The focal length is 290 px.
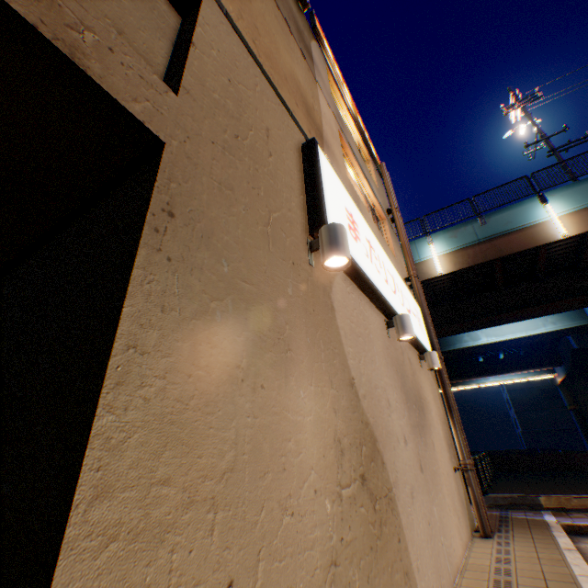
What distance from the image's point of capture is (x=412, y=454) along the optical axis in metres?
4.22

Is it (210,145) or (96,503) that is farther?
(210,145)

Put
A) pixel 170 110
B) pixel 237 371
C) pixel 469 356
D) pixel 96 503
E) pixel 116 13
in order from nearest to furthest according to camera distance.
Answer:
pixel 96 503 < pixel 237 371 < pixel 170 110 < pixel 116 13 < pixel 469 356

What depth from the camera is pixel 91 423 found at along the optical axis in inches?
39.3

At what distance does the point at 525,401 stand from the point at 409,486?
171ft

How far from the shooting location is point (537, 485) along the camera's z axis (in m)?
11.6

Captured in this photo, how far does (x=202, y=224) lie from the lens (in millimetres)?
1764

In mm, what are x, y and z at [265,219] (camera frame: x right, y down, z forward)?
(-243, -629, 2469)

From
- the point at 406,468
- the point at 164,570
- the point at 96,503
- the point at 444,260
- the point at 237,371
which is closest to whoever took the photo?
the point at 96,503

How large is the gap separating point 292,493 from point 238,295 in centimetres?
123

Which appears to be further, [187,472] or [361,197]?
[361,197]

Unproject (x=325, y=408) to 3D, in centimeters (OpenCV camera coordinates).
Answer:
(26, 93, 240)

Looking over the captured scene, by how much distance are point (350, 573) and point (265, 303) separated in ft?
6.36

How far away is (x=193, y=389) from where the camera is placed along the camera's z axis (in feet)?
4.48

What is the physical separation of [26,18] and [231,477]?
85.0 inches

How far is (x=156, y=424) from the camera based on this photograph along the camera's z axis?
1.17 metres

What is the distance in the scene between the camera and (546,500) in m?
8.66

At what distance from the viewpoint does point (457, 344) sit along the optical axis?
21188 millimetres

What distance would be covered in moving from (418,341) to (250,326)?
5.49 m

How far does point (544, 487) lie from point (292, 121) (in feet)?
49.6

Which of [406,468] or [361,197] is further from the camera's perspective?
[361,197]

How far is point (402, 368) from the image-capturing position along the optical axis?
530 centimetres

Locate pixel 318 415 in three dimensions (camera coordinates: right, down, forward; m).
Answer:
(0.19, 0.94, 2.27)
